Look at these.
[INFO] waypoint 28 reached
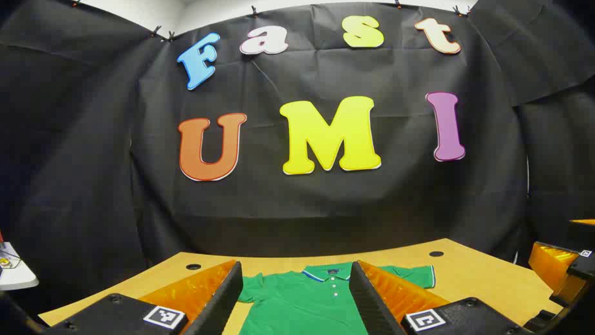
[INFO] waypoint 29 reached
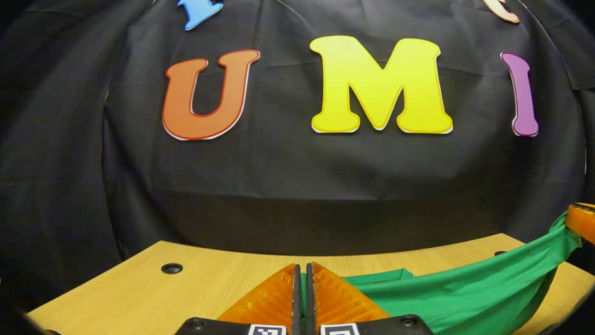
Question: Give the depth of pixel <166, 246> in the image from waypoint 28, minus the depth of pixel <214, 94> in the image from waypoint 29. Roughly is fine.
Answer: 24 cm.

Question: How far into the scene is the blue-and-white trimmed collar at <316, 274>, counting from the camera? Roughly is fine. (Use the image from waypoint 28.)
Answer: 50 cm.

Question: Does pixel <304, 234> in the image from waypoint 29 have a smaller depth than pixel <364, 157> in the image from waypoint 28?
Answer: Yes.

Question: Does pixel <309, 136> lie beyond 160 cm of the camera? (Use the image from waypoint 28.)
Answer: No.

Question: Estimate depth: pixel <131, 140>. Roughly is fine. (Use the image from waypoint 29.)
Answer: 48 cm.

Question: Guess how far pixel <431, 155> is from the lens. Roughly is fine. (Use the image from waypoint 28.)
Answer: 68 cm.

